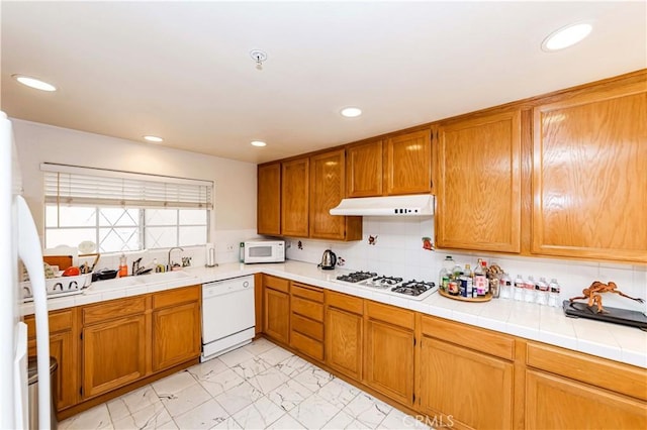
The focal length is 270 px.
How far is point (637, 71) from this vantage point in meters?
1.42

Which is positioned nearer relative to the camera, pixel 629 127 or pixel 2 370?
pixel 2 370

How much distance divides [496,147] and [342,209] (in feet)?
4.44

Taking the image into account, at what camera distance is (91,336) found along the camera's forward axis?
2.08m

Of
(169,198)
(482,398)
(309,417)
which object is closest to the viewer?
(482,398)

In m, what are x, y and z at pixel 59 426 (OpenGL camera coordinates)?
(-1.90, -1.52, -1.91)

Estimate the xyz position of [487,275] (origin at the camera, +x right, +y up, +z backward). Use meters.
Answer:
(1.29, -0.47, -2.09)

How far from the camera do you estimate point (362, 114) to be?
2.02 meters

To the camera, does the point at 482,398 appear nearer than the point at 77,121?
Yes

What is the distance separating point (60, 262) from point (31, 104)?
1.22 metres

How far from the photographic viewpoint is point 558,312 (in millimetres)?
1729

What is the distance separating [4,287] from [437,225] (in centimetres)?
226

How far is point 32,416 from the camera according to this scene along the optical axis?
1.33m

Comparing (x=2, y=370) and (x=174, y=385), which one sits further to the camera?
(x=174, y=385)

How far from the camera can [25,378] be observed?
0.73m

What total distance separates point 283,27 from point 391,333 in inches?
83.6

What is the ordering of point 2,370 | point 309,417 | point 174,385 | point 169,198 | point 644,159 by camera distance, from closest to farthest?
point 2,370 → point 644,159 → point 309,417 → point 174,385 → point 169,198

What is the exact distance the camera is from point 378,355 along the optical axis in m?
2.21

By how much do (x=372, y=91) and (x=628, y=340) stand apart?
1.90 metres

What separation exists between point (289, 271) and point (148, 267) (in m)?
1.50

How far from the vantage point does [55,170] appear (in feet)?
7.58

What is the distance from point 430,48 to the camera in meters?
1.24

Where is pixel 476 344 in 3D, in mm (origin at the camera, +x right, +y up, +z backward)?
(978, -830, -1700)
